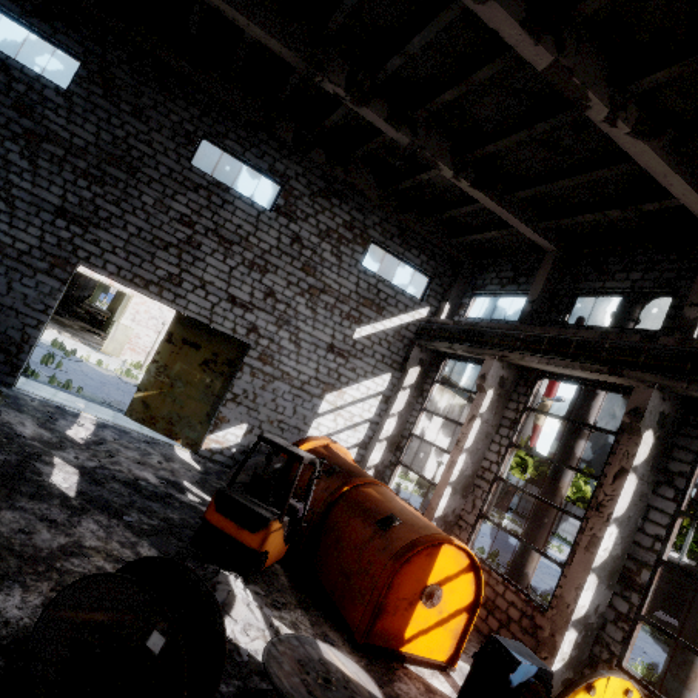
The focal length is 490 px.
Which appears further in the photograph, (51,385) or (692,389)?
(51,385)

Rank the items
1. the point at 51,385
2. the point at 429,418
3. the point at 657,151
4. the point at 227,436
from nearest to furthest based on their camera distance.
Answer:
the point at 657,151
the point at 227,436
the point at 51,385
the point at 429,418

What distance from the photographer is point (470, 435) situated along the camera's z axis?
13824 mm

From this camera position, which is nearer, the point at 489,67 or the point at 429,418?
the point at 489,67

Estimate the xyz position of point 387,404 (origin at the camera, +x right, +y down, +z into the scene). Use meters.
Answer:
(1.38, 2.01, 18.08)

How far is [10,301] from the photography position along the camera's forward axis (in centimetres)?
1313

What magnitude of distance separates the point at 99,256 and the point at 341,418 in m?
9.25

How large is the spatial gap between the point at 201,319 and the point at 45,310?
4214mm

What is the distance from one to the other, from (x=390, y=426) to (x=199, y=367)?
22.8 feet

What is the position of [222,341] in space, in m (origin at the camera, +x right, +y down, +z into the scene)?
(-4.20, -0.27, 16.20)

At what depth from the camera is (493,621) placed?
459 inches

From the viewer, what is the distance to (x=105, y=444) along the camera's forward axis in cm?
1254

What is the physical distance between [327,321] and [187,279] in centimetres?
477

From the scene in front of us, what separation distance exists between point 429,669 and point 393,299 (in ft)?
37.8

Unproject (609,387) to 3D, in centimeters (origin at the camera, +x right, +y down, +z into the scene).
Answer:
(608, 89, 1175)

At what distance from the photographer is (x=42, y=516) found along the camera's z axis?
7717 millimetres

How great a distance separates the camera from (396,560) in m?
8.59

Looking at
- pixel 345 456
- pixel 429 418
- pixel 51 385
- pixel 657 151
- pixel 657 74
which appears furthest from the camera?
pixel 429 418

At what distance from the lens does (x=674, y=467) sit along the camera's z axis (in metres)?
9.80

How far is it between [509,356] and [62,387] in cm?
1535

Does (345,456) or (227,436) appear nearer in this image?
(345,456)

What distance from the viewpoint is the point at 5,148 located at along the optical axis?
1272cm

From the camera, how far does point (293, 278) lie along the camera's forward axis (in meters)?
16.2
